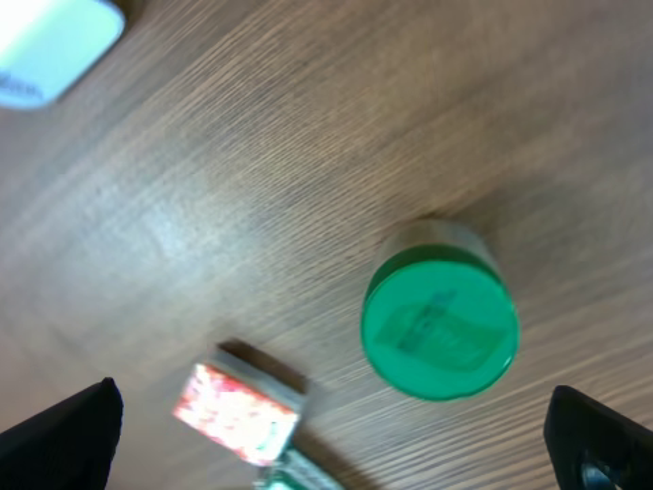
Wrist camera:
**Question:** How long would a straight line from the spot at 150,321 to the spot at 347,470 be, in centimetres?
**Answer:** Roughly 17.8 cm in a straight line.

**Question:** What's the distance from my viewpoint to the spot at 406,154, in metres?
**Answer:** Its depth is about 0.254 m.

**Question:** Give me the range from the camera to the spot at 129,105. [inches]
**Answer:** Estimated at 11.0 in.

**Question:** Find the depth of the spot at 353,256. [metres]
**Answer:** I'd say 0.277 m.

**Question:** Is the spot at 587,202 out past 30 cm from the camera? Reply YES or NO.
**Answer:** NO

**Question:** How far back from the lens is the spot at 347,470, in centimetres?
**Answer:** Estimated at 31.8 cm.

